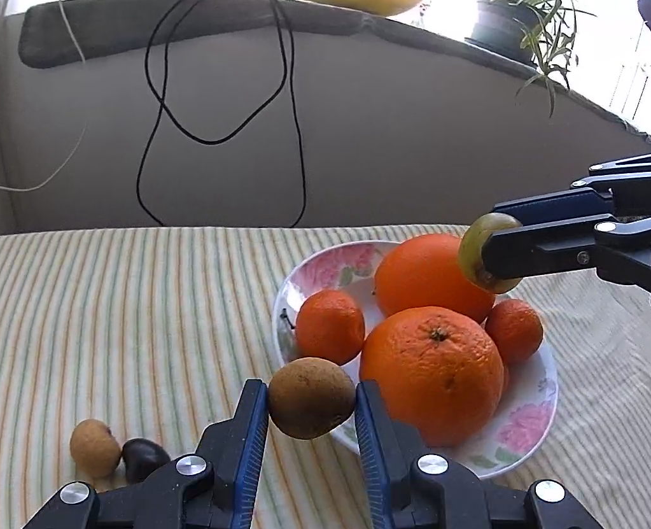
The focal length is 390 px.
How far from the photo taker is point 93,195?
17.58 inches

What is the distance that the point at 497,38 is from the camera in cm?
53.3

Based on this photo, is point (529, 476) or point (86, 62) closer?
point (529, 476)

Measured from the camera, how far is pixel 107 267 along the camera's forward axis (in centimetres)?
25.1

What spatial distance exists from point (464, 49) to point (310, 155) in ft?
0.911

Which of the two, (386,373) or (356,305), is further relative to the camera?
(356,305)

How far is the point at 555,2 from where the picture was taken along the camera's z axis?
1.373ft

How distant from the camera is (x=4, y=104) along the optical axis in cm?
33.1

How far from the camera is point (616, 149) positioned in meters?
0.681

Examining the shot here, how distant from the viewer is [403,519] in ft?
0.211

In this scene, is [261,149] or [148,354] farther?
[261,149]

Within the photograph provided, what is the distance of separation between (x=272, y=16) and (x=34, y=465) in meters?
0.470

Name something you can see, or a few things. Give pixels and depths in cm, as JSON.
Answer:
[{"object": "floral plate", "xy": [523, 435], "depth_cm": 17.4}, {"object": "small brown fruit", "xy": [311, 398], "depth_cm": 10.8}]

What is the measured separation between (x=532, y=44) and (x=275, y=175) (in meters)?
0.418

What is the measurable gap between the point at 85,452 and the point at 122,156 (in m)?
0.401

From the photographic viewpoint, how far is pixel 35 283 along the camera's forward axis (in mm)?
221

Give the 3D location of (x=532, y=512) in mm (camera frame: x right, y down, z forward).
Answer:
(42, 49, 58)

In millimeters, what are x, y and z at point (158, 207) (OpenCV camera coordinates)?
(-224, -79, 489)
